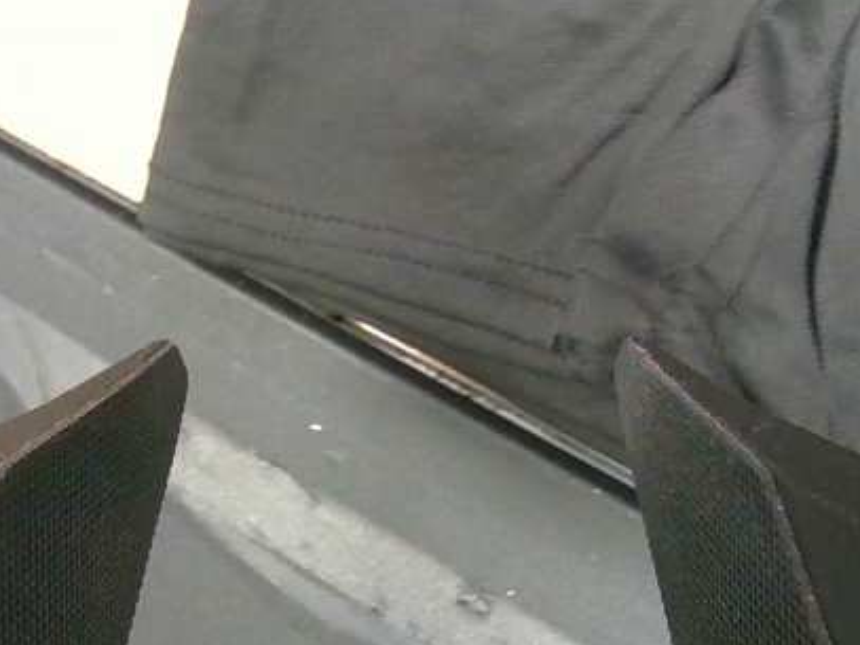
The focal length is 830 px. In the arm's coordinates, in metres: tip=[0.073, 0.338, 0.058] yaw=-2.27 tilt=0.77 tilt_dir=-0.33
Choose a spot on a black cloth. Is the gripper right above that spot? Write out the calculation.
Black cloth: pixel (588, 45)
Where the gripper would land: (464, 308)
Gap right in the image ≈ 0.027 m
Gap up in the image ≈ 0.058 m
Image right, in the arm's axes = (cos(yaw), sin(yaw)) = (cos(-2.27), sin(-2.27)) = (-0.644, -0.765)
Image up, in the arm's axes = (-sin(yaw), cos(yaw)) = (0.765, -0.644)
Move = gap right × image right + gap up × image up = 0.027 × (-0.644, -0.765) + 0.058 × (0.765, -0.644) = (0.027, -0.058) m
New position = tip + move = (0.073, 0.338) + (0.027, -0.058) = (0.100, 0.280) m
Length of the move = √(0.027² + (-0.058)²) = 0.064 m
Lined up (within 0.02 m)? 0.064 ≥ 0.02, so no
